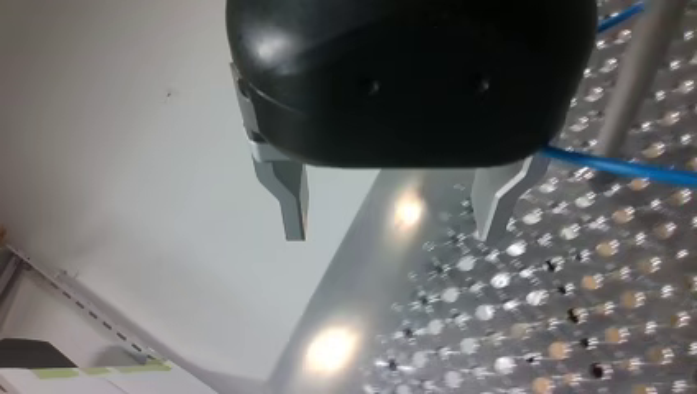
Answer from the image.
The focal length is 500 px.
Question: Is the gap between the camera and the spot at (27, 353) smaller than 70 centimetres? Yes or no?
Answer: no

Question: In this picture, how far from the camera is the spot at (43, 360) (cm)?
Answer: about 97.8 centimetres

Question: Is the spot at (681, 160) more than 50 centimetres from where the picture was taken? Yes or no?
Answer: no

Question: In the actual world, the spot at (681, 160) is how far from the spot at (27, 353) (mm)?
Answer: about 1115 millimetres

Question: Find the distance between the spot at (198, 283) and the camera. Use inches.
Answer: about 43.8 inches

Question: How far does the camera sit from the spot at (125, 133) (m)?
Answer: about 1.289 metres

